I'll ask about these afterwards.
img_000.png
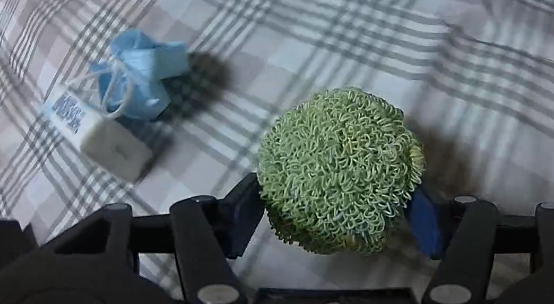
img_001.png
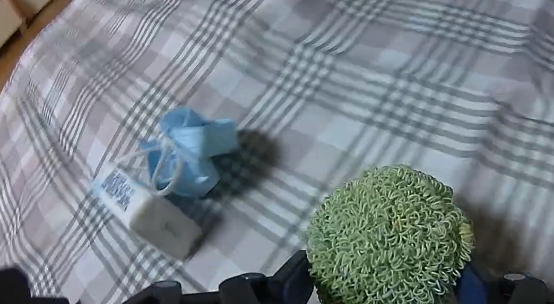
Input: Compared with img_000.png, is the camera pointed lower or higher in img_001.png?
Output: higher
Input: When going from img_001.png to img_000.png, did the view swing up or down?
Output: down
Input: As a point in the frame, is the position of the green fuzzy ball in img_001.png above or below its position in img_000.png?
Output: below
